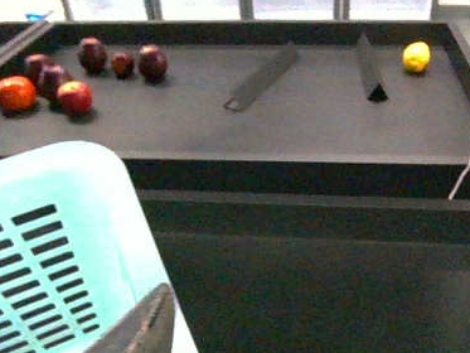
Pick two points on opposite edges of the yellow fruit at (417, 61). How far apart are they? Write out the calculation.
Actual size ~ 8.8 cm
Edge pixels: (417, 42), (417, 75)
Size in pixels = 75 - 42 = 33 px
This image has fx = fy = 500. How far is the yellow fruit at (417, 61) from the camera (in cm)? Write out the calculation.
Distance = focal length * actual size / size in pixels = 500 * 8.8 / 33 = 133.3 cm
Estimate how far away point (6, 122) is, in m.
1.111
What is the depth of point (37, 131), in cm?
107.5
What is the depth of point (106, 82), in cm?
127.4
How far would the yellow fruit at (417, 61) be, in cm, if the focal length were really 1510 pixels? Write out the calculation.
Distance = focal length * actual size / size in pixels = 1510 * 8.8 / 33 = 402.7 cm
